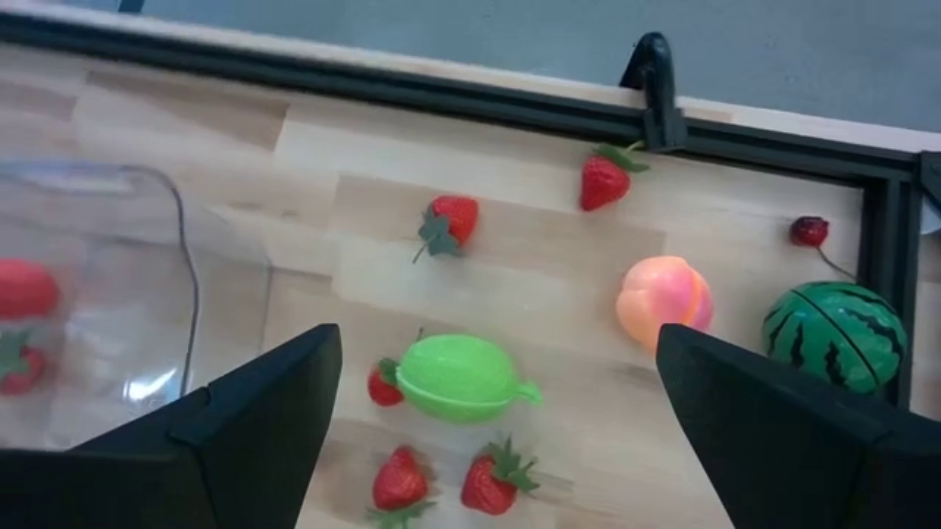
The horizontal direction the green fruit at (459, 382) must move in the image to reach the peach is right.
Direction to move the gripper sideways, toward the green striped toy watermelon: right.
The way the peach must go, vertically in the frame, to land at the green fruit at (459, 382) is down.
